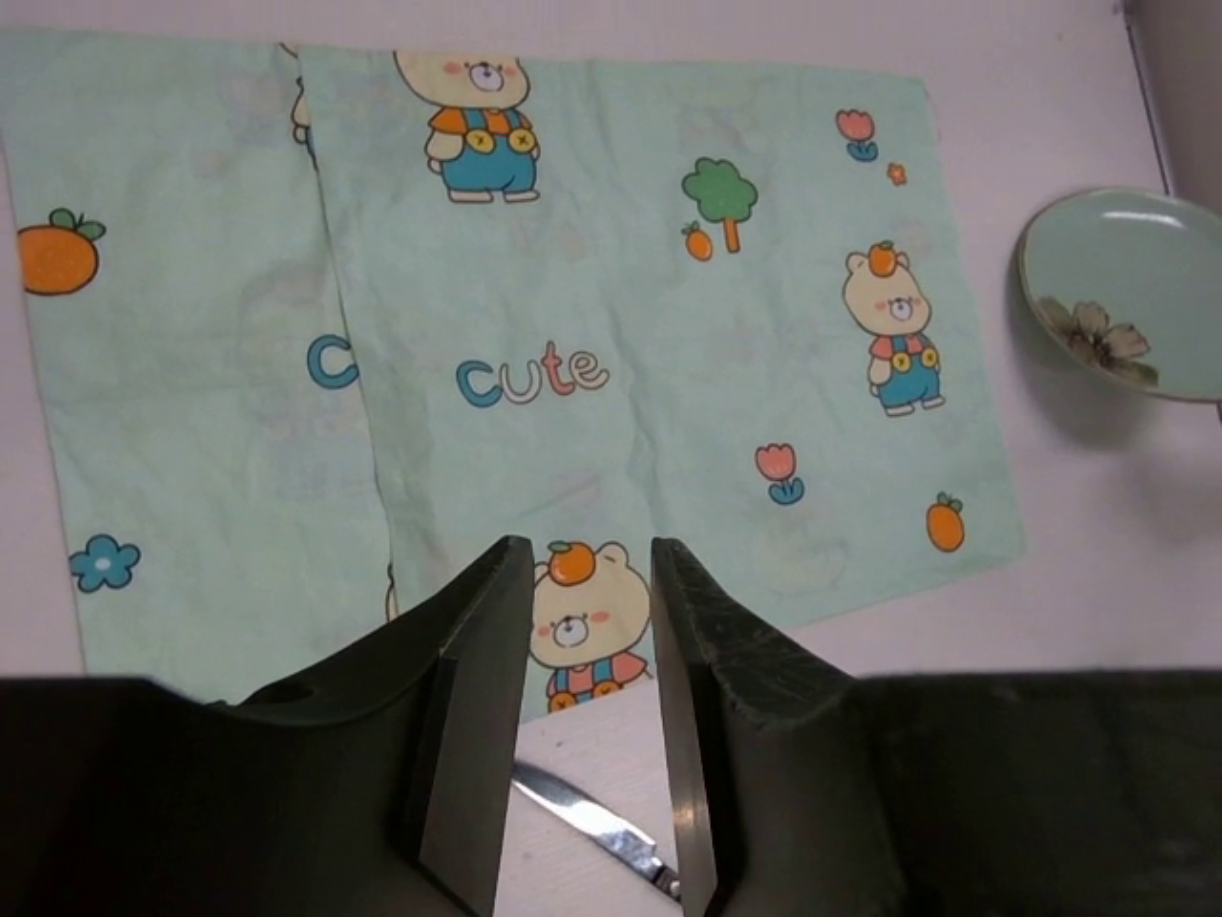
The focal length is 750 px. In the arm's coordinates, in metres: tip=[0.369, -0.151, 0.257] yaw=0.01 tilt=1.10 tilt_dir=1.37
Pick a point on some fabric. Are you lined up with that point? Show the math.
Fabric: at (592, 310)
Where the gripper would land, going straight down: (420, 578)
Offset right in the picture ≈ 0.087 m
Offset up in the picture ≈ 0.149 m
Picture right, in the arm's axes = (cos(yaw), sin(yaw)) = (cos(0.01), sin(0.01)) = (1.000, 0.010)
Picture up, in the arm's axes = (-sin(yaw), cos(yaw)) = (-0.010, 1.000)
Move = offset right × picture right + offset up × picture up = 0.087 × (1.000, 0.010) + 0.149 × (-0.010, 1.000) = (0.086, 0.150) m
New position = tip + move = (0.369, -0.151) + (0.086, 0.150) = (0.455, -0.001) m
Distance to move = √(0.086² + 0.150²) = 0.173 m
Lined up (within 0.02 m)? 0.173 ≥ 0.02, so no
